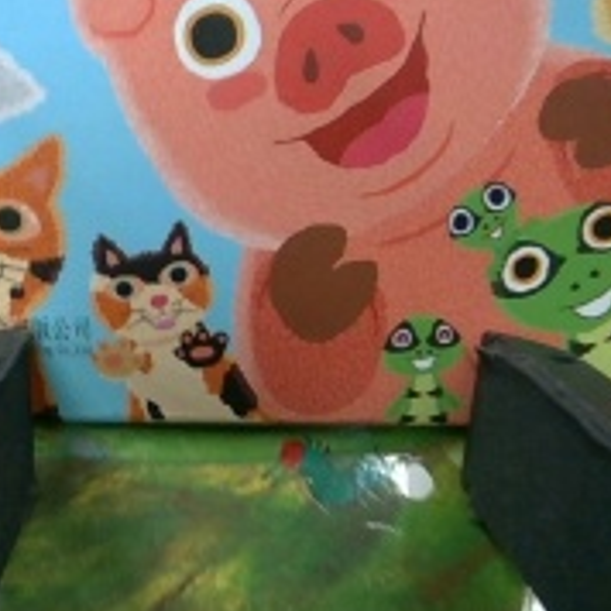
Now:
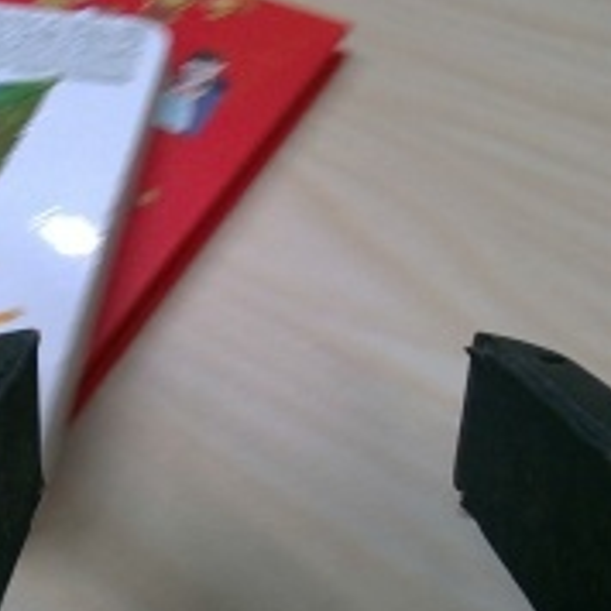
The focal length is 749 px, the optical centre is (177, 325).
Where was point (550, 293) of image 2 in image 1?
out of view
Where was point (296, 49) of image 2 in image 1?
out of view
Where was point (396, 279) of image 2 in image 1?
out of view
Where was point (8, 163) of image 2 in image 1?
out of view
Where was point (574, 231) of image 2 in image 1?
out of view
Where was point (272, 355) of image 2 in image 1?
out of view
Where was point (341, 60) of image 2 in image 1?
out of view
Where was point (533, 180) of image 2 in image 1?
out of view
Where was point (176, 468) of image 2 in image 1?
out of view
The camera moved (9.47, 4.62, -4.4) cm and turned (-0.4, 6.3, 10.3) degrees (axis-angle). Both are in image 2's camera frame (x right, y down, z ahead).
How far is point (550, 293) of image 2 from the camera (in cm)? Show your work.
In image 1: out of view, so can't triangulate
Depth by eye ≈ 16.2 cm
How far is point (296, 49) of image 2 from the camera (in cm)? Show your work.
In image 1: out of view, so can't triangulate
Depth by eye ≈ 19.1 cm
